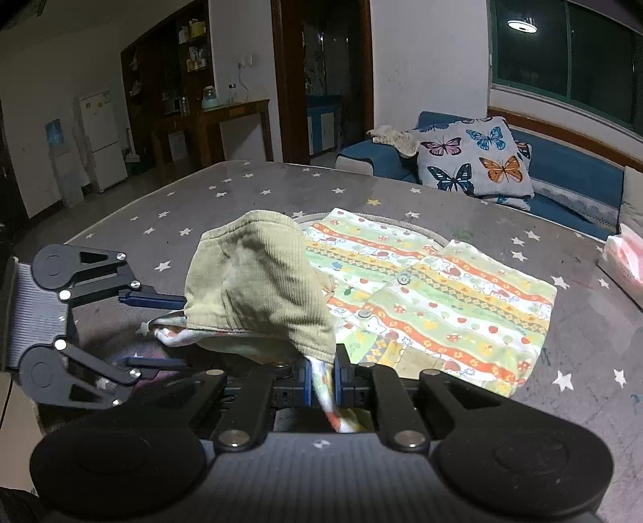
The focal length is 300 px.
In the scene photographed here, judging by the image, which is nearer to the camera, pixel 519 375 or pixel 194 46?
pixel 519 375

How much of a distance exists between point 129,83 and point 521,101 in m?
4.891

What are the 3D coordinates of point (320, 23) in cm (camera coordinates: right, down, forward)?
(-1.7, -342.1, 292.2)

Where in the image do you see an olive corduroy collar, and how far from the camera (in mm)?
(257, 290), 147 mm

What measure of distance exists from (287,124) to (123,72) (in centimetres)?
331.9

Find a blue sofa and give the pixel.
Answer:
(571, 169)

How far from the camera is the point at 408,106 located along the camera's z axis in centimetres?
171.3

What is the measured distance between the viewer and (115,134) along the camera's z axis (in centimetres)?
314.5

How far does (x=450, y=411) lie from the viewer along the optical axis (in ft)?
0.213

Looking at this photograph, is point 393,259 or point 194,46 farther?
point 194,46

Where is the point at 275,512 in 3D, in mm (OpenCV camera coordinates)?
(-7, 37, 36)

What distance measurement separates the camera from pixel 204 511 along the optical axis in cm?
3.4

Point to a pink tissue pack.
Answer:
(623, 258)

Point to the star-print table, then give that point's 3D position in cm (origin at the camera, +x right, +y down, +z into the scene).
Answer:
(201,209), at (-22.5, -12.9, 51.9)

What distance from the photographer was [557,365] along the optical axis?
206 mm

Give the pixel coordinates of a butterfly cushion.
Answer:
(478, 157)

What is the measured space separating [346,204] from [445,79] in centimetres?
168.4

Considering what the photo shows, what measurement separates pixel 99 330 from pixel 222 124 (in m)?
2.969

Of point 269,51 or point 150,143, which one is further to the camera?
point 150,143

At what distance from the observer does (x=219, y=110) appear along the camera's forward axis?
1897mm

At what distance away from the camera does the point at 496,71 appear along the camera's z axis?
1.657m

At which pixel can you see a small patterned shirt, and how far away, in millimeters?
[442,294], 298 millimeters

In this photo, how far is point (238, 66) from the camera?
2.173 metres
